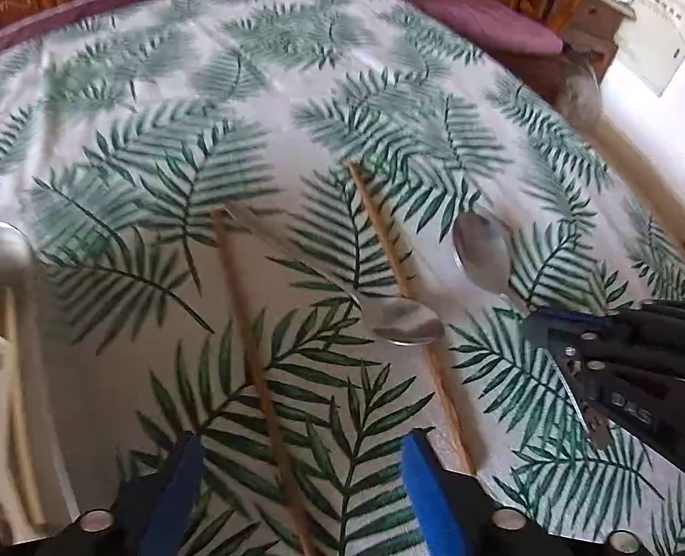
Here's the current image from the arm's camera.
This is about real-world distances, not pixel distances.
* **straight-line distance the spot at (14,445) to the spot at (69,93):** 0.32 m.
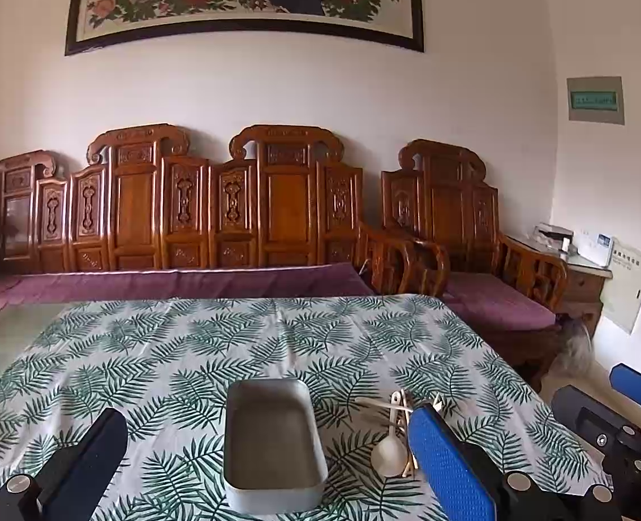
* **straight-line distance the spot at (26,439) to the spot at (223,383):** 0.36 m.
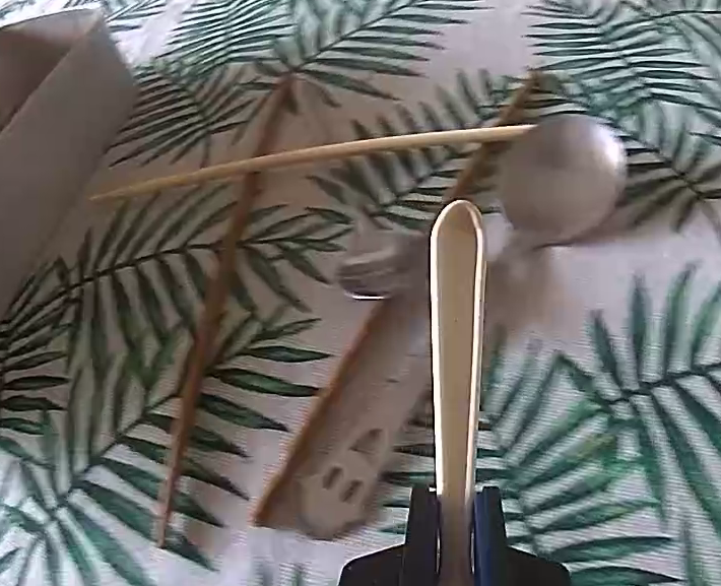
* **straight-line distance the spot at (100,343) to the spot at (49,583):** 0.09 m.
